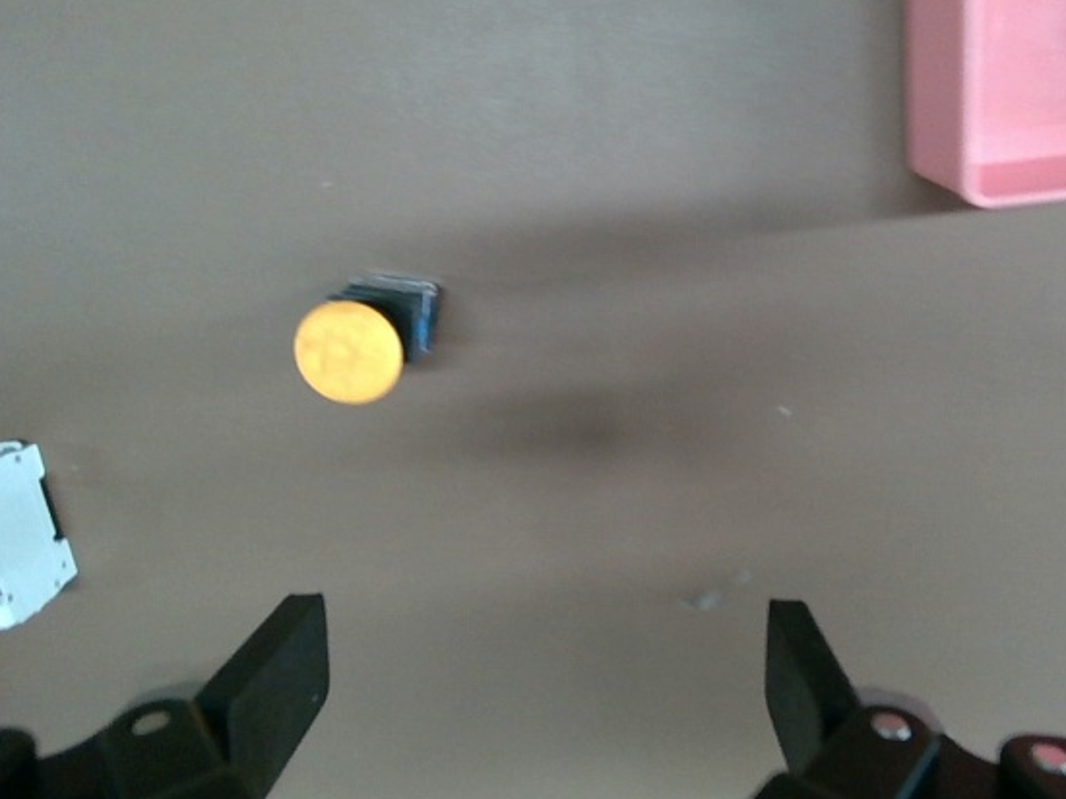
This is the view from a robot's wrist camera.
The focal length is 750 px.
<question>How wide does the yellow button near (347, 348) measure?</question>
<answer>~3.9 centimeters.</answer>
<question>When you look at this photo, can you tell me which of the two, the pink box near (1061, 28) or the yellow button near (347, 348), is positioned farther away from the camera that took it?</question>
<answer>The pink box.</answer>
